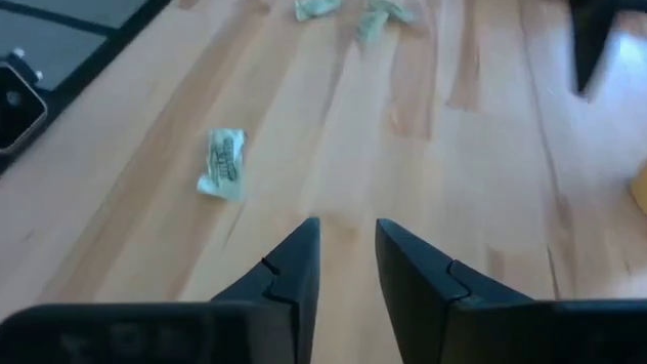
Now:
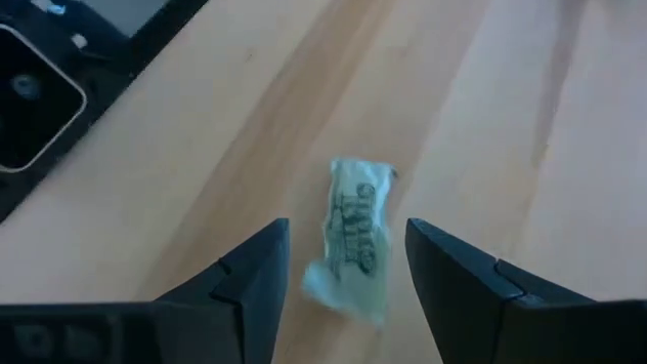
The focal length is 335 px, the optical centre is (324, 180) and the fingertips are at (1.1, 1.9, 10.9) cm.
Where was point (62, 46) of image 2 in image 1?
[31, 77]
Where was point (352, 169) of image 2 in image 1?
[221, 133]
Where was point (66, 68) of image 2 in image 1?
[35, 90]
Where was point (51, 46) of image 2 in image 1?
[27, 77]
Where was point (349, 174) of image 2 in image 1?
[219, 135]
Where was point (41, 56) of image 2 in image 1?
[23, 82]
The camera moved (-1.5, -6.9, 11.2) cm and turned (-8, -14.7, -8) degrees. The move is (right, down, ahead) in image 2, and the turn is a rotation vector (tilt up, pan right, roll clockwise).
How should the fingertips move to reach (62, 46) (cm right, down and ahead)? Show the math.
Same point in image 1: (31, 77)
Lens distortion: small
With the camera's turn undone = (31, 77) rotated by (8, 14.7, 8) degrees = (163, 14)
Disparity in x = 163 - 62 = 101 px
Pixels from centre = 163 - 324 = -161 px
Depth = (focal length * move right - pixels from centre * move ahead) / disparity = (335 * (-1.5) - (-161) * 11.2) / 101 = (-502.5 - (-1803.2)) / 101 = 1300.7 / 101 = 12.9 cm
Right of the camera = (x - centre x) * depth / focal length = (62 - 324) * 12.9 / 335 = -10.1 cm
Down from the camera = (y - centre y) * depth / focal length = (46 - 180) * 12.9 / 335 = -5.2 cm
From the fingertips = (right, down, depth) - fingertips = (-10.1, -5.2, 12.9) - (1.1, 1.9, 10.9) = (-11.2, -7.1, 2.0) cm
Between the fingers? no
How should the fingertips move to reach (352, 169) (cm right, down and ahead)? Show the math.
Same point in image 1: (221, 133)
Lens distortion: small
With the camera's turn undone = (221, 133) rotated by (8, 14.7, 8) degrees = (319, 79)
Disparity in y = 79 - 169 = -90 px
Pixels from centre = 79 - 180 = -101 px
Depth = (focal length * move down - pixels from centre * move ahead) / disparity = (335 * (-6.9) - (-101) * 11.2) / (-90) = (-2311.5 - (-1131.2)) / (-90) = -1180.3 / (-90) = 13.1 cm
Right of the camera = (x - centre x) * depth / focal length = (352 - 324) * 13.1 / 335 = 1.1 cm
Down from the camera = (y - centre y) * depth / focal length = (169 - 180) * 13.1 / 335 = -0.4 cm
From the fingertips = (right, down, depth) - fingertips = (1.1, -0.4, 13.1) - (1.1, 1.9, 10.9) = (0.0, -2.3, 2.2) cm
Between the fingers? no
